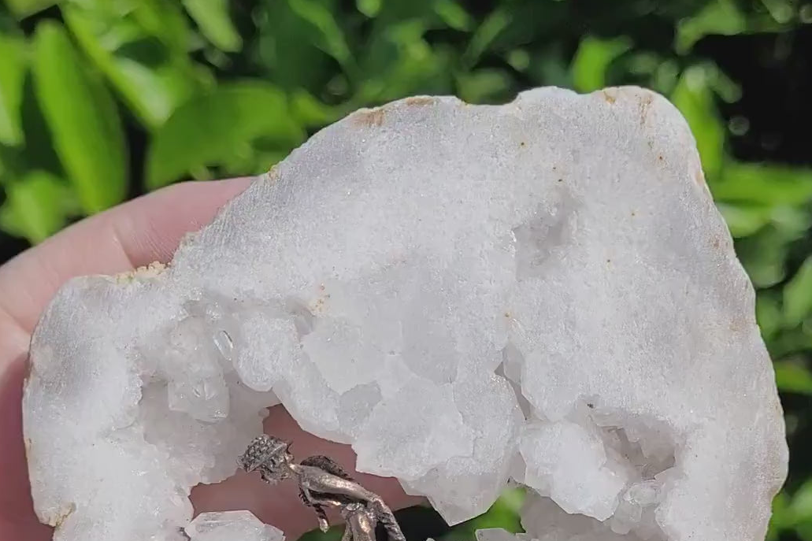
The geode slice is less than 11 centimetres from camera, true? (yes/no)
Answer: no
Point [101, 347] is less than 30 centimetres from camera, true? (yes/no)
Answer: yes
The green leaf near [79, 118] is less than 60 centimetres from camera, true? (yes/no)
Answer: yes
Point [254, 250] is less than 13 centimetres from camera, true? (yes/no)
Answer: no
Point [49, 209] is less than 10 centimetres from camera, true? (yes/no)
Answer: no
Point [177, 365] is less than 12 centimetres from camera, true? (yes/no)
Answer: no
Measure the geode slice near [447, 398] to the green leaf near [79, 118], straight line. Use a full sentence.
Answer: The segment joining the geode slice near [447, 398] and the green leaf near [79, 118] has a length of 8.5 centimetres.
